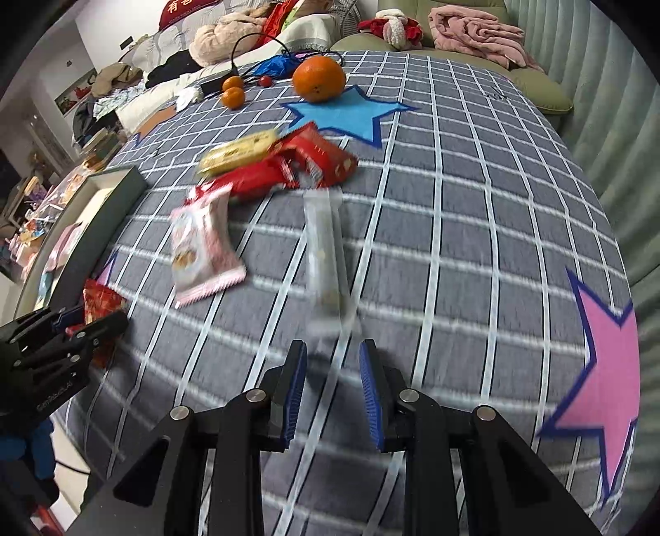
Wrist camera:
How far is the spot at pixel (337, 487) from where the picture was taken?
3.7 in

Quick one: depth of the spot at pixel (248, 196)?
7.2 in

depth of the spot at pixel (383, 434)
2.5 in

The spot at pixel (147, 346) is how far from the camera?
5.6 in

Does the spot at pixel (466, 252) sit beyond the 9.1 in mark from the camera?
No

the camera and the spot at pixel (185, 356) less than 2 in apart?
No

What's the distance from my viewpoint to the spot at pixel (406, 303)?
5.4 in

